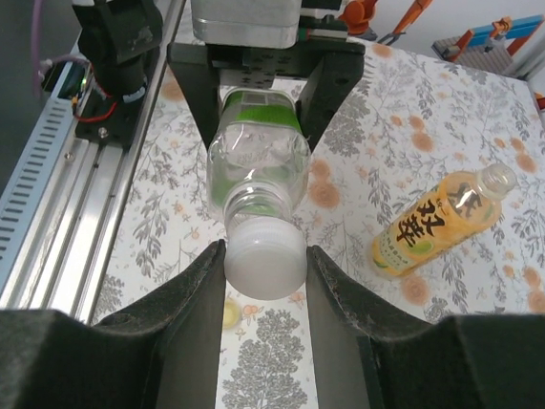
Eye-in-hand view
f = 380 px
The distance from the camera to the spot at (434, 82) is 28.0 inches.
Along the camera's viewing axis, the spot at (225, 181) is 7.4 inches out.
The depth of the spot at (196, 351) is 3.4 inches.
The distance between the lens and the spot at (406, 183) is 22.6 inches.
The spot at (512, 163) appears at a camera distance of 25.7 inches.
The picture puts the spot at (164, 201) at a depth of 18.4 inches.
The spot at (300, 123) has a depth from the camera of 10.0 inches.
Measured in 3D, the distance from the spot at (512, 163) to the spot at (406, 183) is 9.2 inches.
